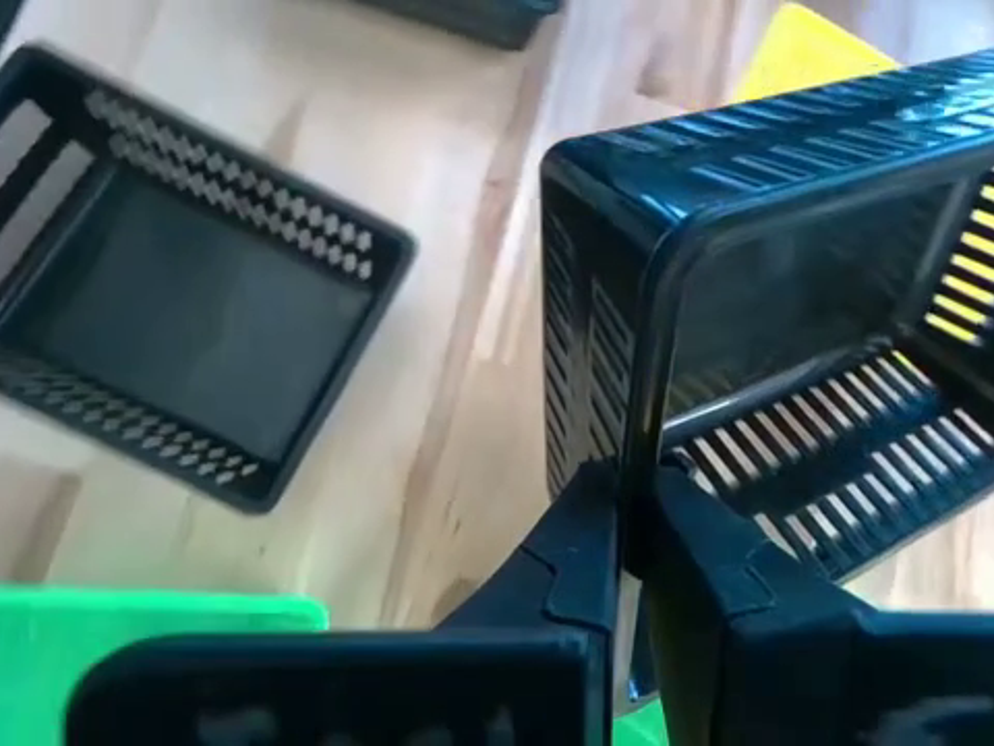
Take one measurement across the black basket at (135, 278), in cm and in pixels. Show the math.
Physical size ≈ 11.2 cm
Edges: (56, 419), (202, 131)
Size in pixels = √((202 − 56)² + (419 − 131)²) = 323 px
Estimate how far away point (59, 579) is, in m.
0.251
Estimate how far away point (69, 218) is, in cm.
27.1
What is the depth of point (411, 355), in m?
0.292
